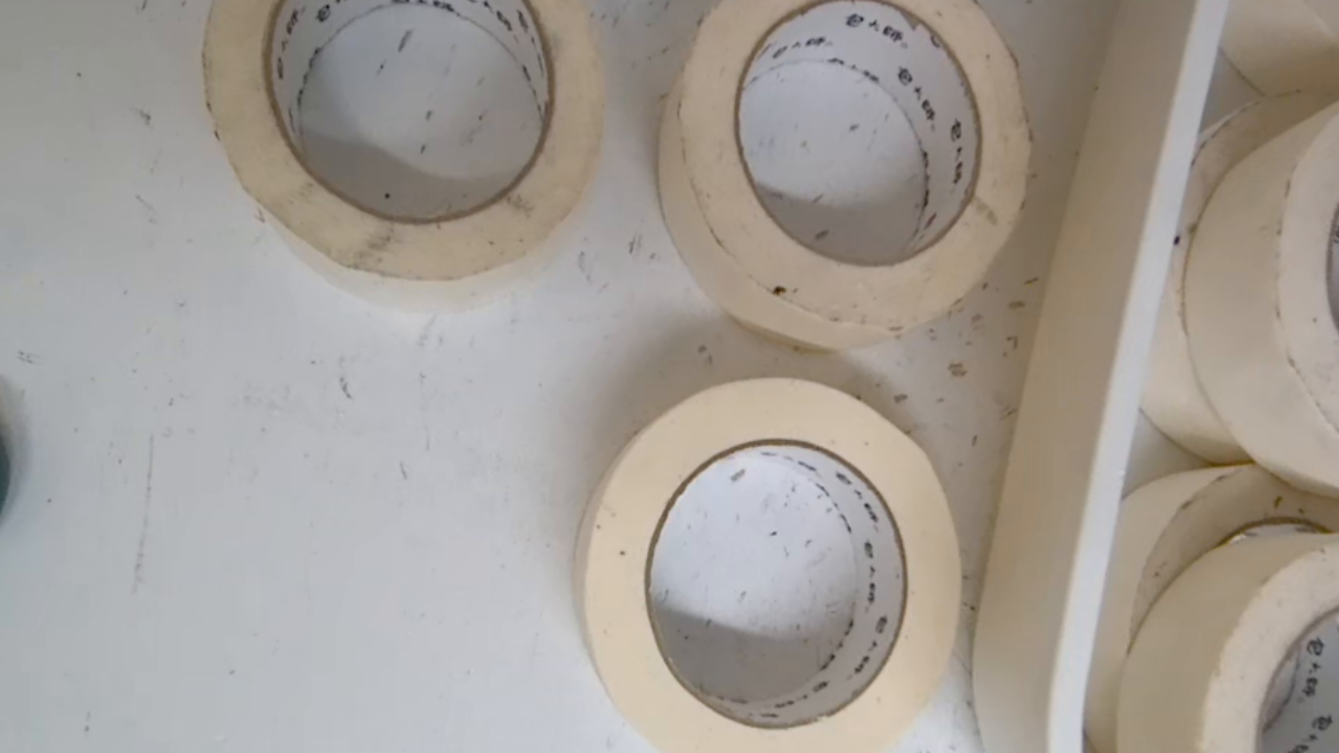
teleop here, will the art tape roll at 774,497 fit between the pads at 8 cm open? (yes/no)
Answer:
No.
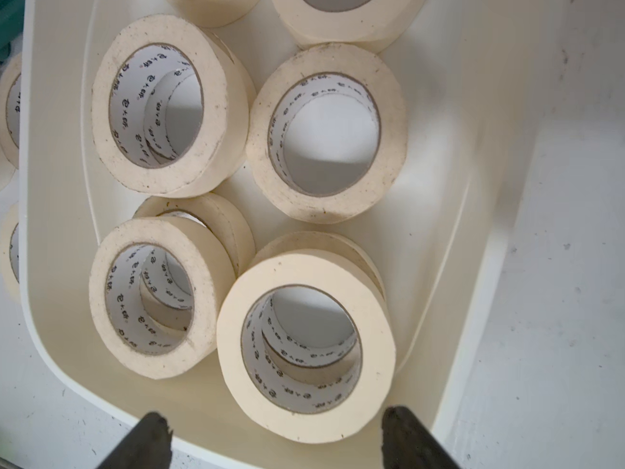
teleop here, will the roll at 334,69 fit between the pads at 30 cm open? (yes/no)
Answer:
Yes.
